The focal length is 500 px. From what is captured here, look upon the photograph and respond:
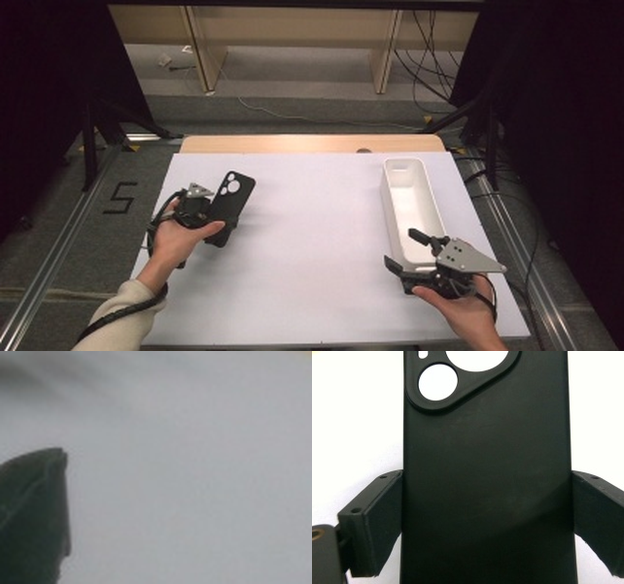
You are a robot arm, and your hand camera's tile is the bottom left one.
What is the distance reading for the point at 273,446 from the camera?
356 millimetres

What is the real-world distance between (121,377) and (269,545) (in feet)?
0.746

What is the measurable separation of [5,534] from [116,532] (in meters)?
0.213

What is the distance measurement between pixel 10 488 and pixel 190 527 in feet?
0.690

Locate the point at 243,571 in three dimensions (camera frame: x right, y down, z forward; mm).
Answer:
(46, 54, 259)

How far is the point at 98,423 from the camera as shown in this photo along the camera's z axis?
37.9 cm

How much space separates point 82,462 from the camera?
33.7 cm

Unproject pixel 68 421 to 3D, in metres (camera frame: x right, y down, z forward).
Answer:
(-0.064, -0.035, 0.382)

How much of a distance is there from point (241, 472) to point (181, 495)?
4.8 cm

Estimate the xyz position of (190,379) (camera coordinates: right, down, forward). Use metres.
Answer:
(0.032, -0.078, 0.443)

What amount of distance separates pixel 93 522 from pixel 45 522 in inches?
8.07

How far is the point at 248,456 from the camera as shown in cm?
34.6

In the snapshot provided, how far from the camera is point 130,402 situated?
1.333 feet

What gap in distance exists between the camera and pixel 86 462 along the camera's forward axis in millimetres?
338

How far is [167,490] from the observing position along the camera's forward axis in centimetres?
31.4

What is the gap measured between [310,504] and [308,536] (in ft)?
0.097

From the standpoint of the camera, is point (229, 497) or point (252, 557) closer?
point (252, 557)

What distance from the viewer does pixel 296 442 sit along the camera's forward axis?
0.362m

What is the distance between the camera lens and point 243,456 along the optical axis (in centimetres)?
34.6
